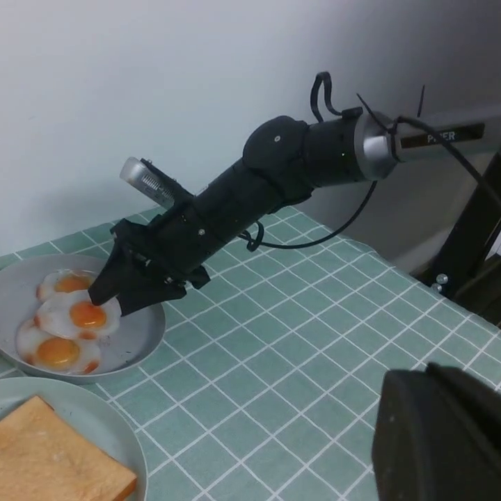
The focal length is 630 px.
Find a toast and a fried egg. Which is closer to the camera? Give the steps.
Toast: pixel (28, 460), depth ≈ 48.3 cm
Fried egg: pixel (72, 319), depth ≈ 63.3 cm
Comparison: 48.3 < 63.3
Closer: toast
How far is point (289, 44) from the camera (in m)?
0.895
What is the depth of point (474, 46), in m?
1.432
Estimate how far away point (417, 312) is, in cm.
82.1
